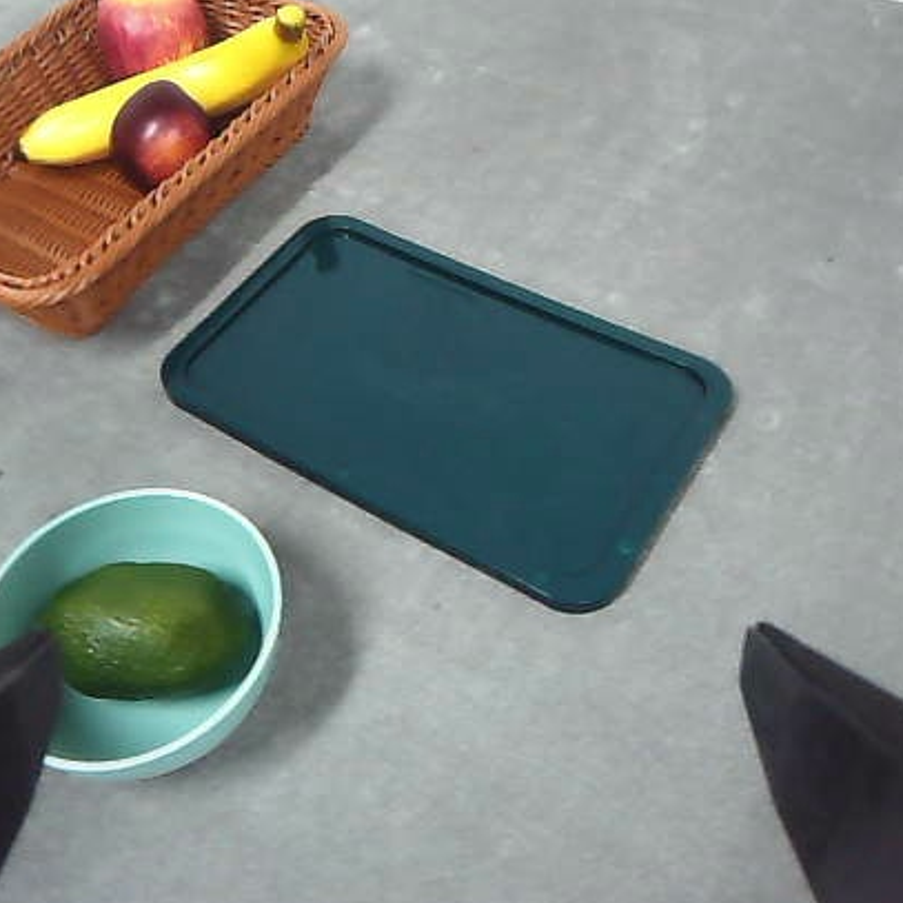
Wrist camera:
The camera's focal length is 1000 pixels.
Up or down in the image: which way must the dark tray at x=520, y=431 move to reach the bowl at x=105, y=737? Down
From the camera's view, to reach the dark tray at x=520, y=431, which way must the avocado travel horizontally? Right
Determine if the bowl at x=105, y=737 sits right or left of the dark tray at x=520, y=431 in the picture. Left
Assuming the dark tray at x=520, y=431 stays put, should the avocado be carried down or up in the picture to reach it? Up
